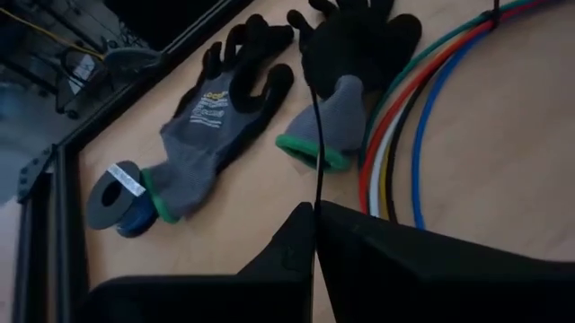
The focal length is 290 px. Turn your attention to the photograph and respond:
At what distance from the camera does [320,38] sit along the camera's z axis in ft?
0.747

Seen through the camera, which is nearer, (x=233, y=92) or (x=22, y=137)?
(x=233, y=92)

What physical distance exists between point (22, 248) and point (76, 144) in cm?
13.7

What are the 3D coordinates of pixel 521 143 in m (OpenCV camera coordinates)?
(0.142, -0.013, 0.176)

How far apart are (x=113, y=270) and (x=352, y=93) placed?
265 mm

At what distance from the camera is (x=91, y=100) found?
2150 millimetres

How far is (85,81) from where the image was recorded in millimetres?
2064

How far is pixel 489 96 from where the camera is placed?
197mm

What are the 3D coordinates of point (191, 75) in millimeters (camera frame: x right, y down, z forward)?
(-121, -110, 359)

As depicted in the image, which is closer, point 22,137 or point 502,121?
point 502,121

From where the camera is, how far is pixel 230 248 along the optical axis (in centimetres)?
22.9

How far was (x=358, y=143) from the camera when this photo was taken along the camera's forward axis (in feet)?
0.624

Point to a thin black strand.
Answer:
(321, 151)

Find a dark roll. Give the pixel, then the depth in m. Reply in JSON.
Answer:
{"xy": [114, 194], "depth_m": 0.272}

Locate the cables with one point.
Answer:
[397, 135]

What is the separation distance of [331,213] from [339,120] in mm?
87

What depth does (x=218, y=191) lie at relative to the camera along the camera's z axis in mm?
260

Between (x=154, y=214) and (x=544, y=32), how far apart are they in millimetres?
344

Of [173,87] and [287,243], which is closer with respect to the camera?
[287,243]

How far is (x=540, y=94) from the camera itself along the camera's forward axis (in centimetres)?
18.4
